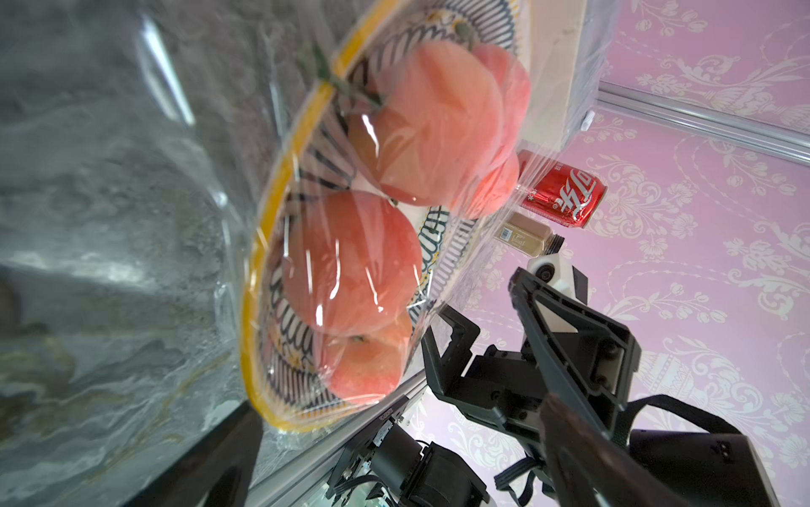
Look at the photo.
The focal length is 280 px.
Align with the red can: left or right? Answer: Right
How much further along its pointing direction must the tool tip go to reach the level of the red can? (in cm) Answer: 26.7 cm
